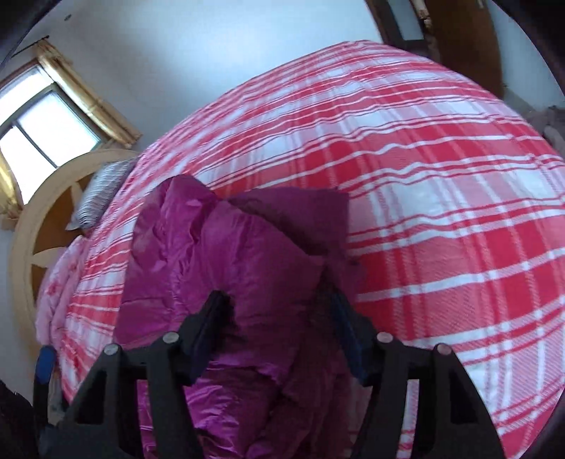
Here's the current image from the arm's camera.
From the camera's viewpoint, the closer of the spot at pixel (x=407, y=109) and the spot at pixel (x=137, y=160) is the spot at pixel (x=407, y=109).
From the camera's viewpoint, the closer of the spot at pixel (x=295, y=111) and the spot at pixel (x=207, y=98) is the spot at pixel (x=295, y=111).
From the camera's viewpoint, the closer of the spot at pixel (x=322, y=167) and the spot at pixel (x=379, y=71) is the spot at pixel (x=322, y=167).
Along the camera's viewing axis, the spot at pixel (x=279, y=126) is 362 mm out.
